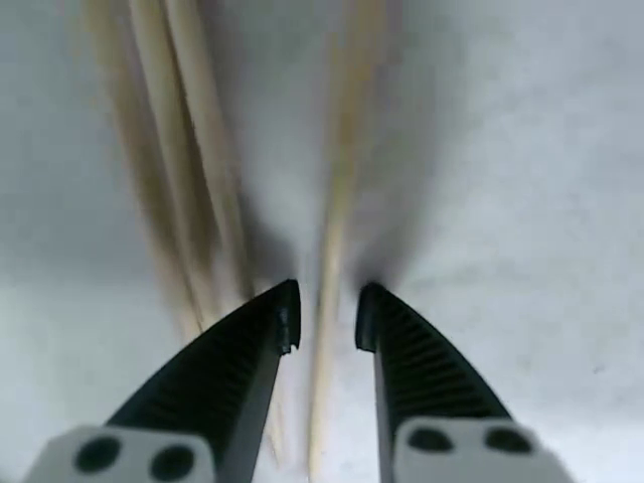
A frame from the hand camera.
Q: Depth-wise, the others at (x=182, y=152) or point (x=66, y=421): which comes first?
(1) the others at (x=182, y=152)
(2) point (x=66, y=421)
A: 1
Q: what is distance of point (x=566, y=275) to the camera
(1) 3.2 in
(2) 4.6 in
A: 2
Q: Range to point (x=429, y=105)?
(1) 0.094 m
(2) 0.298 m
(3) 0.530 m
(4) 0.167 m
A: 1
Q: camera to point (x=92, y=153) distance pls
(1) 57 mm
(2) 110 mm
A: 2
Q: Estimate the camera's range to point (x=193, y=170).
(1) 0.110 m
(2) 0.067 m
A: 1
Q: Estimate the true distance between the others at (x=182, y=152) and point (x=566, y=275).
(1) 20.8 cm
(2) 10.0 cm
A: 2
